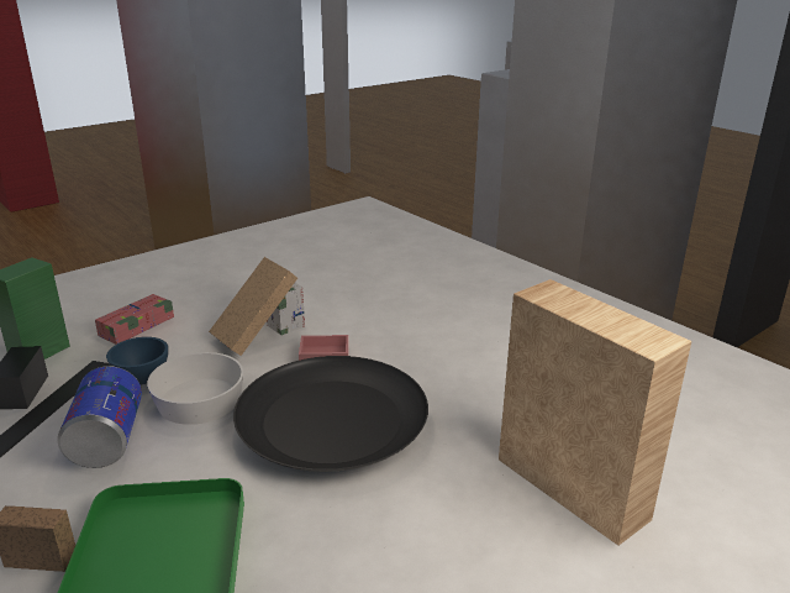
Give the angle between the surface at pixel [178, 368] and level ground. 78°
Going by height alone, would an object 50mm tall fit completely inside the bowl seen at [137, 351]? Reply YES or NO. NO
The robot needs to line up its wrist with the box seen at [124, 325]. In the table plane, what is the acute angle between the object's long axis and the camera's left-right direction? 55°
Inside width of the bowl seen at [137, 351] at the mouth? 73mm
